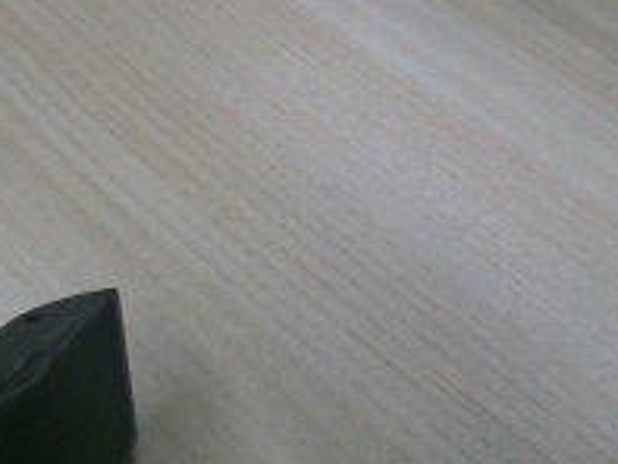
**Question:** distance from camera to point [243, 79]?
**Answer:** 13 cm

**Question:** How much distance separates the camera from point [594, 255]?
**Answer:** 10 cm

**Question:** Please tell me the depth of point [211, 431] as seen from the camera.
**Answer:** 10 cm

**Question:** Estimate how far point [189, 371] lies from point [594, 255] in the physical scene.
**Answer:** 7 cm

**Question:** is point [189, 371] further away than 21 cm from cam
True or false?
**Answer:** false

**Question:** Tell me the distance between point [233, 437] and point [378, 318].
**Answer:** 3 cm

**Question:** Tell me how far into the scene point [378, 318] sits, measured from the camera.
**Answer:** 10 cm

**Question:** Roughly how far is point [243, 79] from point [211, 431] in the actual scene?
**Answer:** 7 cm

